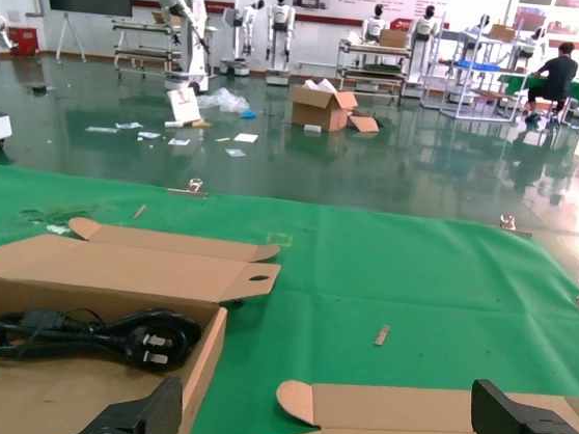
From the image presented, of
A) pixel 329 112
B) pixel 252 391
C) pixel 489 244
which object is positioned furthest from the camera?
pixel 329 112

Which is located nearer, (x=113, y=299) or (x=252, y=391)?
(x=252, y=391)

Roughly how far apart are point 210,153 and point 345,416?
3201 millimetres

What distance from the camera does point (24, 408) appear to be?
0.331 m

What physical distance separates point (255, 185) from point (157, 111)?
208.0 centimetres

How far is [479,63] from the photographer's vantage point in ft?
16.346

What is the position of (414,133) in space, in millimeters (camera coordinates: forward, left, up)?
(4497, -1400, 934)

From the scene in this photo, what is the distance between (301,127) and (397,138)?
1.033m

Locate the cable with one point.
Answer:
(105,337)

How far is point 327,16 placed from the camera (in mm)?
5654

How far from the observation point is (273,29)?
19.034 feet

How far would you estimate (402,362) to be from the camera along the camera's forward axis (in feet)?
1.334

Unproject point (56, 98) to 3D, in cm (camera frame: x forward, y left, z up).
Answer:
(449.0, 254.9, 130.1)

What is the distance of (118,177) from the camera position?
2.827 metres

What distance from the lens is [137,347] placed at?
0.355 m

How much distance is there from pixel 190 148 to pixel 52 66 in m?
3.830

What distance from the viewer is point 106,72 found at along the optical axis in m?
5.930

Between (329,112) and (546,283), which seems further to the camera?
(329,112)
